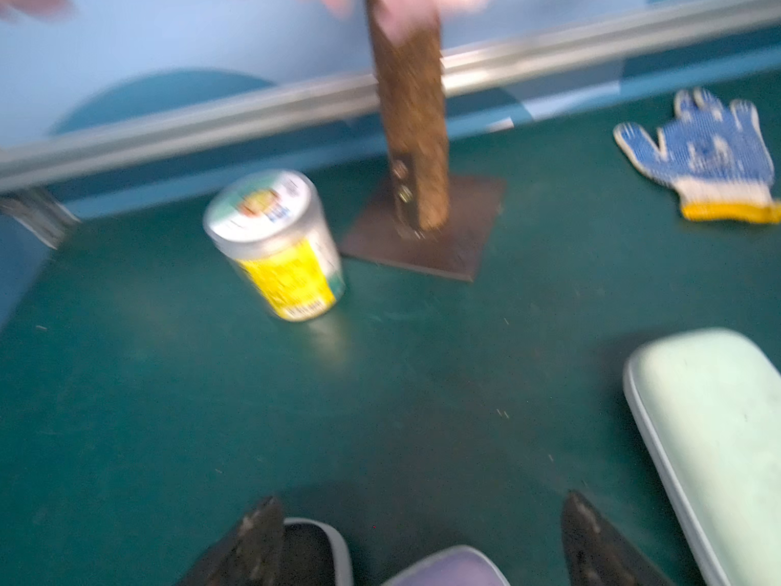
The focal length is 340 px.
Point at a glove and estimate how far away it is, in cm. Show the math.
Pixel: (704, 157)
Edges: (652, 180), (766, 145)
Apparent size = sqrt((766 - 652)^2 + (180 - 145)^2) = 119 px
Physical size: about 10.7 cm
Depth = focal length * physical size / apparent size = 340 * 10.7 / 119 = 30.6 cm
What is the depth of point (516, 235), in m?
0.308
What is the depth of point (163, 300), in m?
0.324
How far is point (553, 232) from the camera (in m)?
0.305
